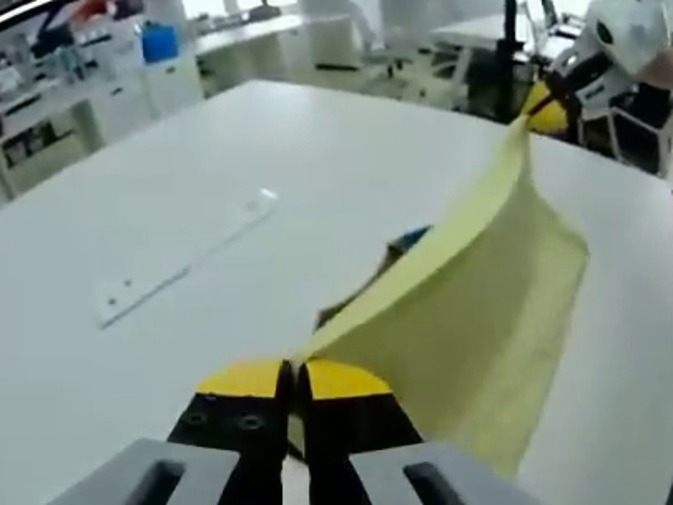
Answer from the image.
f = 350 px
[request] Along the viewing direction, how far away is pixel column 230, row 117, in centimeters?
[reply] It's roughly 76.0 cm from the lens.
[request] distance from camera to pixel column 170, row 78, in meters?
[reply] It's roughly 1.889 m from the lens.
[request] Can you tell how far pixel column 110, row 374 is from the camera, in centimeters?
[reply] Close to 28.1 cm.
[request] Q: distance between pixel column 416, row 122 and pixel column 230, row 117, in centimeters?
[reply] It's about 43.0 cm.
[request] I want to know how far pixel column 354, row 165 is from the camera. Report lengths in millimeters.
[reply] Roughly 538 mm.
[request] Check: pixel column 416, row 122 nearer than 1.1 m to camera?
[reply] yes
